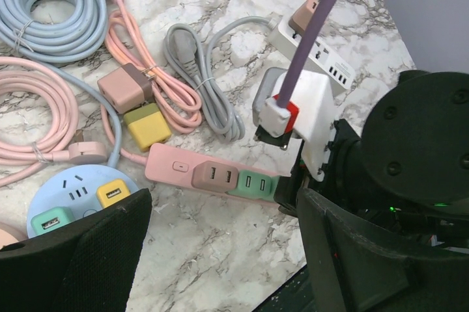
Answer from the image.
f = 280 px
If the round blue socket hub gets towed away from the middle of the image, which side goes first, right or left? left
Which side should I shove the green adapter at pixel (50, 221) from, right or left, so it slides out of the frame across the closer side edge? right
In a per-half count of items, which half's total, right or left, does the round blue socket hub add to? left
